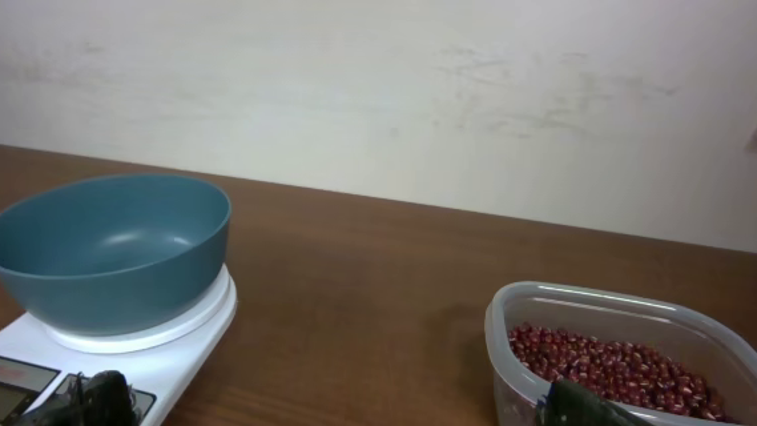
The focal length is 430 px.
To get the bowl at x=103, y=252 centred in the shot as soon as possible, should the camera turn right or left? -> Left
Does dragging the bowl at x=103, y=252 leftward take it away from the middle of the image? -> Yes
